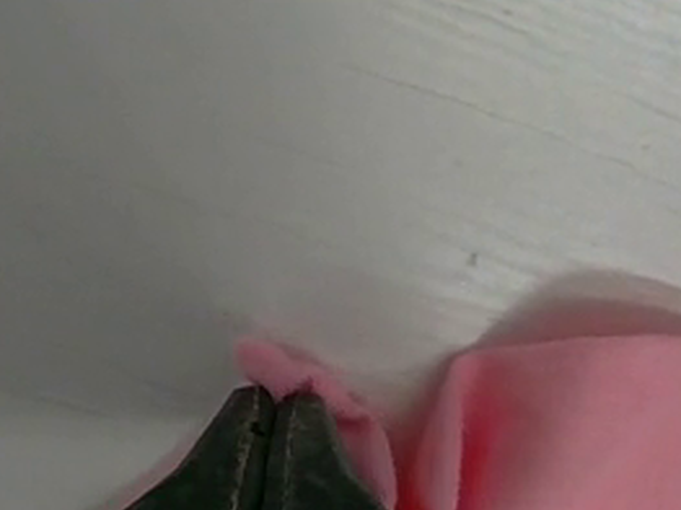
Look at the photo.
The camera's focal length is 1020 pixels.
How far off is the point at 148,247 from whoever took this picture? 142 millimeters
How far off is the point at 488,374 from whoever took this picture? 151 millimeters
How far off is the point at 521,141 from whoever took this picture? 140 millimeters
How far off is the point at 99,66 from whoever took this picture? 133 millimeters
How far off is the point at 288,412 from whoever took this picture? 132 millimeters
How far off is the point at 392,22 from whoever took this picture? 133 millimeters
